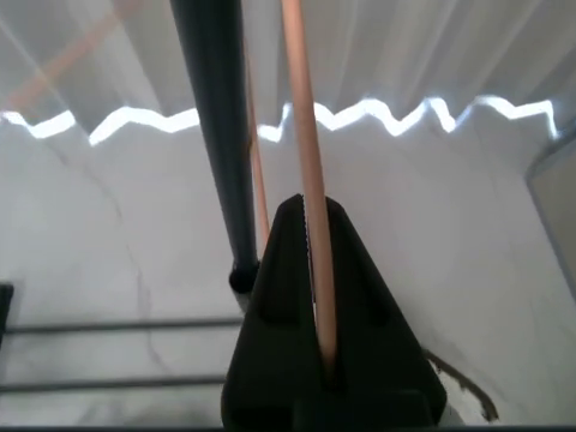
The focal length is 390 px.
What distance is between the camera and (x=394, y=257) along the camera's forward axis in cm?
111.9

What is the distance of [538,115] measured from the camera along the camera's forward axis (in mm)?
1281

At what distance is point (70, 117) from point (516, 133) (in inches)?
55.88

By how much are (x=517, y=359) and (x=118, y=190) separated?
1.203 metres

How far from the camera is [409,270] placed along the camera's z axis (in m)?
1.106

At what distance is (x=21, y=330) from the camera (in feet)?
3.250

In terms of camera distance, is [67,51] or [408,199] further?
[408,199]

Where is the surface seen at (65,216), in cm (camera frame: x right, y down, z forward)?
(-65.3, 0.1, 111.3)

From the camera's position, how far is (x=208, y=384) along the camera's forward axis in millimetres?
972

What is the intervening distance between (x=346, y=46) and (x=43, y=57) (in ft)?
2.399

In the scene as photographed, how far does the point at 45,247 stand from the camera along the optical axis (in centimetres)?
107.9

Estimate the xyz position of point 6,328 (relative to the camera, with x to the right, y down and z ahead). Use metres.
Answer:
(-0.748, 0.299, 0.997)

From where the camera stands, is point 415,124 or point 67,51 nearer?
point 67,51

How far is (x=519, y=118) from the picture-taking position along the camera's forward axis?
1284 millimetres

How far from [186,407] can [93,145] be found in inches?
31.77

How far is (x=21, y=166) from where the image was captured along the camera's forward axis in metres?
1.152

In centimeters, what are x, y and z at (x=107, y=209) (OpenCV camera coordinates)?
(-53.3, -2.0, 112.7)

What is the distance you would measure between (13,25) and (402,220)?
1074 mm

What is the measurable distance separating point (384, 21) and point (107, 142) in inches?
33.86

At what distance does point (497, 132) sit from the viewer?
4.158ft

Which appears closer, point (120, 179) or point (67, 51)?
point (67, 51)
